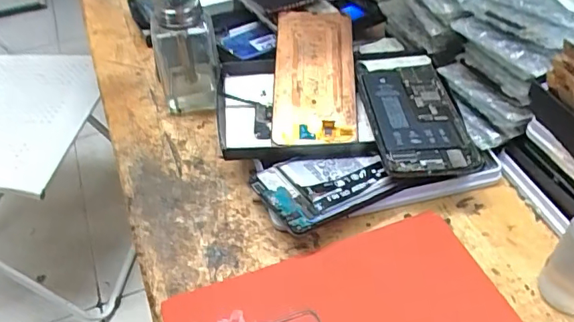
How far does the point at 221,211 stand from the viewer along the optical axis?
388 millimetres

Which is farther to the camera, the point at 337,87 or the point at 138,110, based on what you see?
the point at 138,110

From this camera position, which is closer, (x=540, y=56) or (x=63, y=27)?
(x=540, y=56)

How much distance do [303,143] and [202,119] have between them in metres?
0.108

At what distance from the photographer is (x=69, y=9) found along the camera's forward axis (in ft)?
2.336

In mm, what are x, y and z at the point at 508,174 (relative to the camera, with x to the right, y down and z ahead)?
(171, 11, 394)

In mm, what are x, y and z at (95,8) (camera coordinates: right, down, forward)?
(-228, -182, 606)

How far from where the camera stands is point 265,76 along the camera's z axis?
1.507 feet

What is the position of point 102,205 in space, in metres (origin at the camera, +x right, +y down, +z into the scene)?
(-0.471, 0.114, 1.300)

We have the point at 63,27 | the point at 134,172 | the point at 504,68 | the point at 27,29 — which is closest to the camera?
the point at 504,68

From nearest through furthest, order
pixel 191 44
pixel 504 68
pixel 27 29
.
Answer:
pixel 504 68, pixel 191 44, pixel 27 29

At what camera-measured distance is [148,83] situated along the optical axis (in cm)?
50.3

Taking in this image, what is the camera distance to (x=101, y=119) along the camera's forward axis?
1.200 m

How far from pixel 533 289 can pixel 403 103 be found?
163 mm

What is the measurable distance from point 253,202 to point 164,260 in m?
0.081

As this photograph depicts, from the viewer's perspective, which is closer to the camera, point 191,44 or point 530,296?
point 530,296

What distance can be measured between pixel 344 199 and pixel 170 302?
0.444ft

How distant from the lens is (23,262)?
3.958ft

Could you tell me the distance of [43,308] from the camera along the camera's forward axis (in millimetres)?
1046

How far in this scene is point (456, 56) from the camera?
0.417 meters

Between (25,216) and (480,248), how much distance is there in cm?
119.5

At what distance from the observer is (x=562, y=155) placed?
0.345 m

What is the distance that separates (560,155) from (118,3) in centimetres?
44.8
